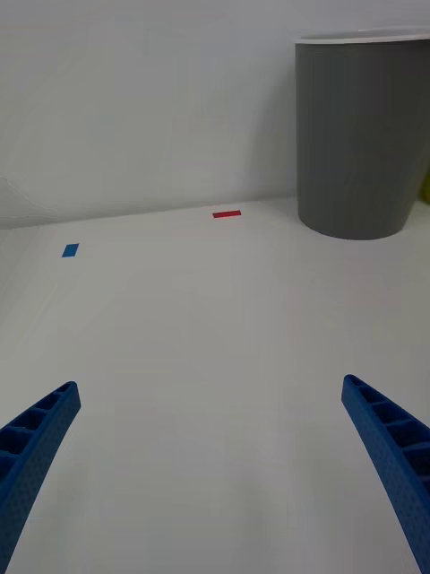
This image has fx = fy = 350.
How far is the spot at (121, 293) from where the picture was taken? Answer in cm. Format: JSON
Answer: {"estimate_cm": 41.6}
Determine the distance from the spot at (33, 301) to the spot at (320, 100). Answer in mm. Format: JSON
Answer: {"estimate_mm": 407}
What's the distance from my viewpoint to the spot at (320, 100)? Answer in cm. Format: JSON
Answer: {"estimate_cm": 39.8}
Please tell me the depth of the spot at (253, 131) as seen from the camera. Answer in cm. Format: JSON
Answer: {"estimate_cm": 54.3}
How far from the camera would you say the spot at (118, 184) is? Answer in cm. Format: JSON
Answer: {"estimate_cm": 56.7}
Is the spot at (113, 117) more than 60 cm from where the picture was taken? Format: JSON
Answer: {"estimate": false}
